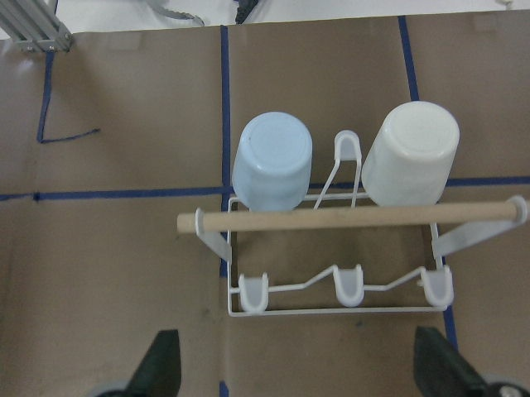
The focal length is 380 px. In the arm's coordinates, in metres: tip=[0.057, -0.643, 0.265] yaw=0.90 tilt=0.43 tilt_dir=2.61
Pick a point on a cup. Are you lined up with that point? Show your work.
Cup: at (271, 174)
Spot straight below the gripper: (296, 334)
Gap right in the picture ~ -0.014 m
Gap up in the picture ~ 0.117 m
Picture right, in the arm's axes = (cos(yaw), sin(yaw)) = (cos(0.90), sin(0.90)) = (0.622, 0.783)
Picture up, in the arm's axes = (-sin(yaw), cos(yaw)) = (-0.783, 0.622)
Move = gap right * picture right + gap up * picture up = -0.014 * (0.622, 0.783) + 0.117 * (-0.783, 0.622) = (-0.100, 0.062) m
Goal = tip + move = (0.057, -0.643) + (-0.100, 0.062) = (-0.043, -0.581) m
Distance to move = sqrt((-0.100)**2 + 0.062**2) = 0.118 m
Lined up (within 0.02 m)? 0.118 >= 0.02, so no
